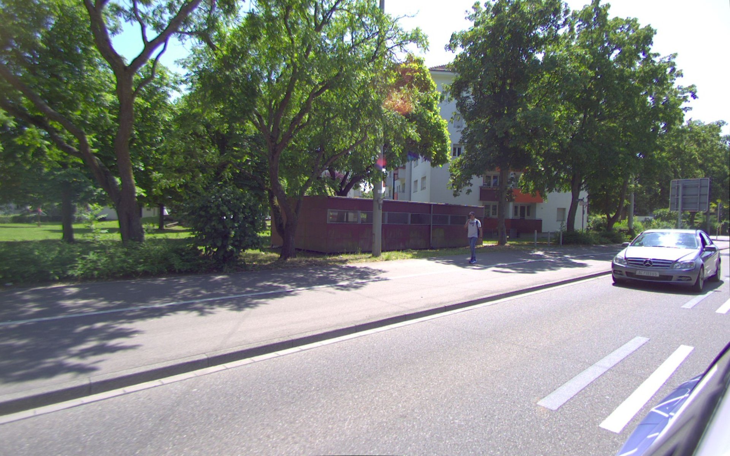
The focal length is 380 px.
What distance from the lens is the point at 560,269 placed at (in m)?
11.6

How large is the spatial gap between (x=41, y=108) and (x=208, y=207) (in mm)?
4501

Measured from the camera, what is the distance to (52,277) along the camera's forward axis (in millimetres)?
6965

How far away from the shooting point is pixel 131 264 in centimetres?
784

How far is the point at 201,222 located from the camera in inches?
363

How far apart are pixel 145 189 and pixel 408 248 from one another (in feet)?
46.9

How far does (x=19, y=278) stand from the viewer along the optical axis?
22.1 feet

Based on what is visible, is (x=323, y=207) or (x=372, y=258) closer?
(x=372, y=258)

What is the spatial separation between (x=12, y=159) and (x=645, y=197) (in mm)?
54685

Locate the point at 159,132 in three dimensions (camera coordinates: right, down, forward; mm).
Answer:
(-11401, -5020, 21461)

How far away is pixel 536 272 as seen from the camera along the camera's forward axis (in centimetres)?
1071

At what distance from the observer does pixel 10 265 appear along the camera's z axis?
671 cm

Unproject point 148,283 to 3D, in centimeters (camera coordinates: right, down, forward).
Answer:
(-416, 113, 741)

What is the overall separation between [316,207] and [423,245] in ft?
19.9

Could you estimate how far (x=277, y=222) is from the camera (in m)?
11.9

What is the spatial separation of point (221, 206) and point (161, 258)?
5.65 ft

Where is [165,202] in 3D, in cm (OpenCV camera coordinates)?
(-1219, -126, 2364)

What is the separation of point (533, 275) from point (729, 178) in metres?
50.4

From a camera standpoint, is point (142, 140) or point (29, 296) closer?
point (29, 296)

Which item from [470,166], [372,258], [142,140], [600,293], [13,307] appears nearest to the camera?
[13,307]

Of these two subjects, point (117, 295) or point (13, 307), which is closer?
point (13, 307)

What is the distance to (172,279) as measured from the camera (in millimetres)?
7868

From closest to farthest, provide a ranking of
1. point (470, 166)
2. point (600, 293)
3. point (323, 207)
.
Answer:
point (600, 293) < point (323, 207) < point (470, 166)
